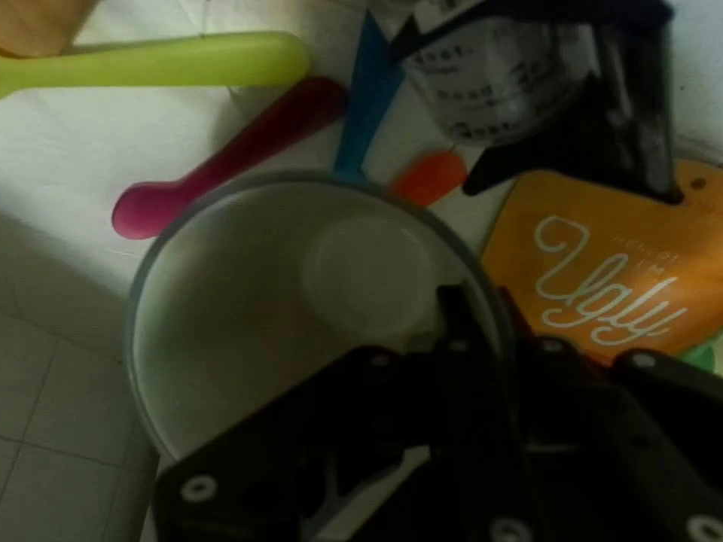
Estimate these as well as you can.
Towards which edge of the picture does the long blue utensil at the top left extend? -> It is lime green; the left edge.
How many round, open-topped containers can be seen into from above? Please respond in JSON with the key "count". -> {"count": 1}
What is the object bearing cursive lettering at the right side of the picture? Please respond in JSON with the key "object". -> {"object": "orange pouch"}
What's nearer the camera in this picture, the pink spoon at [220, 161] or the lime spoon at [167, 63]? Answer in a sentence. -> Pretty sure it's the lime spoon.
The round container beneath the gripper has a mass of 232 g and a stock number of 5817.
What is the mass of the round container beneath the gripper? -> The mass of the round container is 232 g.
